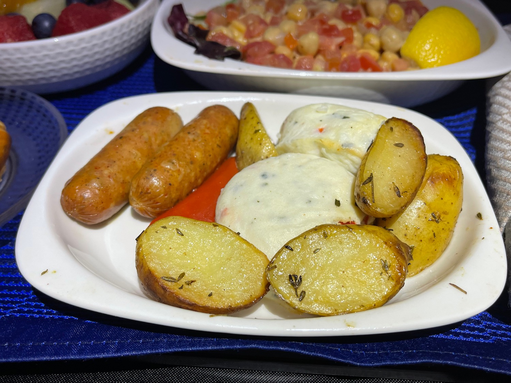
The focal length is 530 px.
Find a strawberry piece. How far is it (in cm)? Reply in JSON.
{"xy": [79, 19], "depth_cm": 31.7}
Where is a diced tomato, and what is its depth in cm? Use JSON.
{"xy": [271, 61], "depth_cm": 31.3}
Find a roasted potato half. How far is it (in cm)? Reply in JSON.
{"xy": [340, 268], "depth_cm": 20.1}
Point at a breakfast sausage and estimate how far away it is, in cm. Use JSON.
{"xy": [117, 167], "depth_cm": 24.8}
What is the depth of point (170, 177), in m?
0.243
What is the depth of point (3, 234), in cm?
25.2
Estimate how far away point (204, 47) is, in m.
0.306
